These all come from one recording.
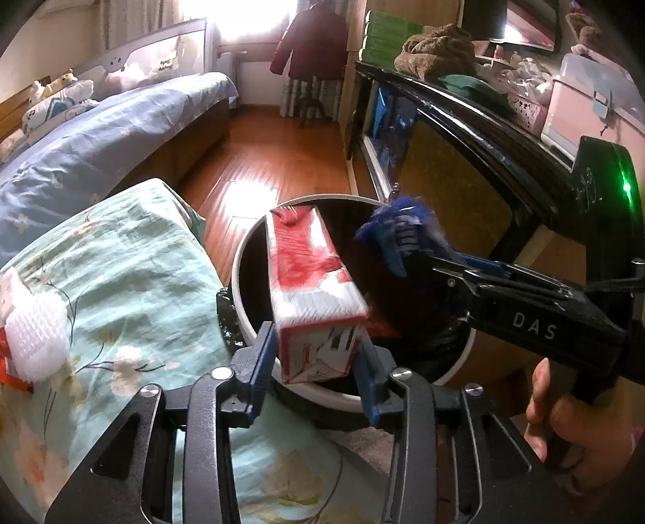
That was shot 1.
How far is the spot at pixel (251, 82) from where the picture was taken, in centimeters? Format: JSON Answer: {"answer_cm": 192.6}
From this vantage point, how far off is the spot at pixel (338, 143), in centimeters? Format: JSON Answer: {"answer_cm": 169.1}
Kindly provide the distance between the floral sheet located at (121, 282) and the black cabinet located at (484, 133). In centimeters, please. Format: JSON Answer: {"answer_cm": 42.8}
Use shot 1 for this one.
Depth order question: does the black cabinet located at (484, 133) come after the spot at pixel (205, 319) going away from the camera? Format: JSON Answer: {"answer": true}
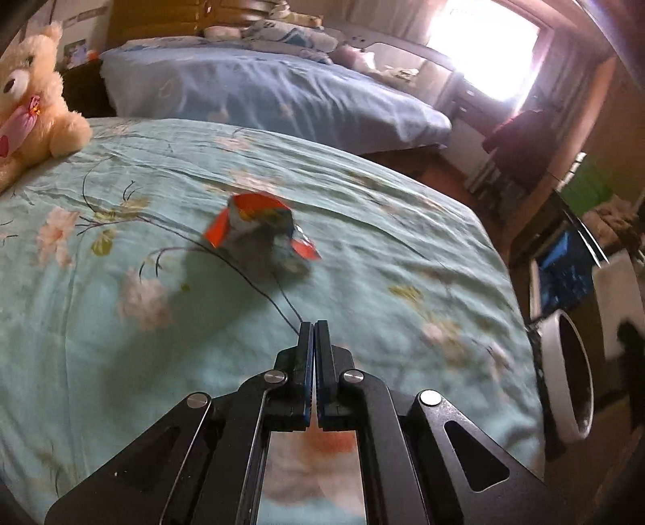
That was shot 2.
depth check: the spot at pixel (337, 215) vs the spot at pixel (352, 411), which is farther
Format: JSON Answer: {"answer": "spot at pixel (337, 215)"}
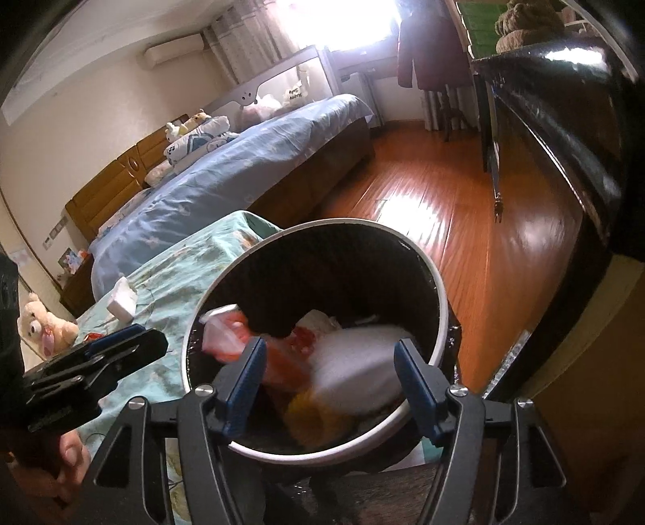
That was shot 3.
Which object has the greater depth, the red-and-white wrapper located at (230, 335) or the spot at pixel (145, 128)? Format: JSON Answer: {"answer": "spot at pixel (145, 128)"}
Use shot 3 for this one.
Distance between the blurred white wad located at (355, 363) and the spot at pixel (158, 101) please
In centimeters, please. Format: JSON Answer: {"answer_cm": 340.8}
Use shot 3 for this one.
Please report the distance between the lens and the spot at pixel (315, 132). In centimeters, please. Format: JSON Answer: {"answer_cm": 109.7}
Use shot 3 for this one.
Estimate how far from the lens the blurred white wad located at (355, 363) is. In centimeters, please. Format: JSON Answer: {"answer_cm": 17.8}
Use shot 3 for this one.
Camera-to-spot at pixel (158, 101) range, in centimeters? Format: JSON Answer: {"answer_cm": 185.5}
